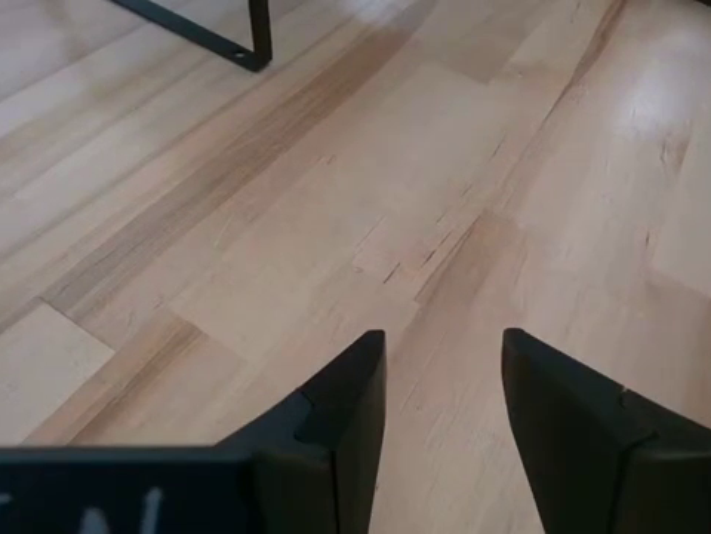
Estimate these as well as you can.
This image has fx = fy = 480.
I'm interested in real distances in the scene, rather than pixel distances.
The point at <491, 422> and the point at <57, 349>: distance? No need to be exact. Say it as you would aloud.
eighteen centimetres

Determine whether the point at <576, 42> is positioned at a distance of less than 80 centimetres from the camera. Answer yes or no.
yes

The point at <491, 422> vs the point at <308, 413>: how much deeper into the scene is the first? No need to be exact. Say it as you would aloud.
thirteen centimetres

